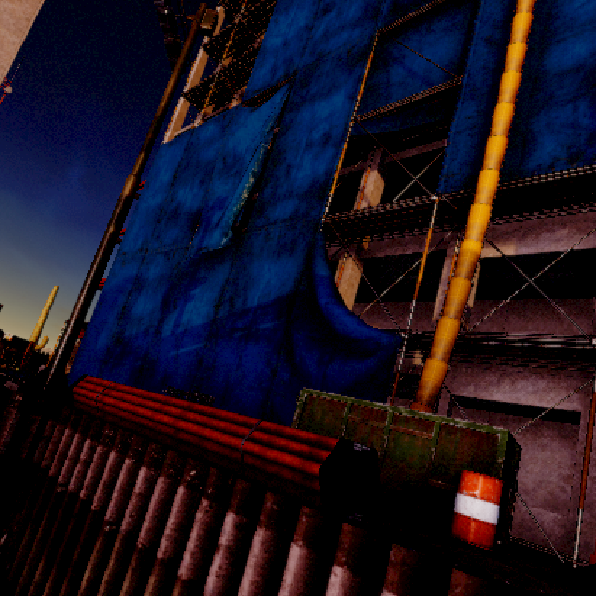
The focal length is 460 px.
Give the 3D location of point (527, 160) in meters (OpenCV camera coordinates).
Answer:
(5.39, -3.24, 11.76)

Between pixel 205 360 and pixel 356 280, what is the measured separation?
6183 mm

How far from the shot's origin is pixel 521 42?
42.0 feet

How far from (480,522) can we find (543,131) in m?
9.54

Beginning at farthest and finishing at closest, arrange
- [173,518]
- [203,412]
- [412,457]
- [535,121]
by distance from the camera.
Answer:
[535,121] > [412,457] > [203,412] > [173,518]

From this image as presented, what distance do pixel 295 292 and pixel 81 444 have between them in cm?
861

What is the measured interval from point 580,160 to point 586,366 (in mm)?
4495

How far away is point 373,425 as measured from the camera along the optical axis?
815cm

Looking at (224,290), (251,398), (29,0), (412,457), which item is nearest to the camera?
(412,457)

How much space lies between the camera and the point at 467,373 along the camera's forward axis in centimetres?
1242

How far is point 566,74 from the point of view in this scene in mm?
12098

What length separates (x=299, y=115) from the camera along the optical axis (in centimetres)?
1952

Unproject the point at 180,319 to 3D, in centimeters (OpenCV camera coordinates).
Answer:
(-499, 96, 1912)

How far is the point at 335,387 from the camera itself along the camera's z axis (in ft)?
40.2

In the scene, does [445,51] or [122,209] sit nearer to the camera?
[122,209]

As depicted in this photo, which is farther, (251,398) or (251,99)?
(251,99)

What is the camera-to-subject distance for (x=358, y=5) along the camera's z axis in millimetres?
19971

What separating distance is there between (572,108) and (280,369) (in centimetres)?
982

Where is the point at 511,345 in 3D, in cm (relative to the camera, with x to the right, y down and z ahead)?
(470, 111, 1075)

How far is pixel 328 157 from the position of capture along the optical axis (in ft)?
55.8

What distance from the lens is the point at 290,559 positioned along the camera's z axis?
168 inches

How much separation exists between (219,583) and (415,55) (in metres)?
17.4
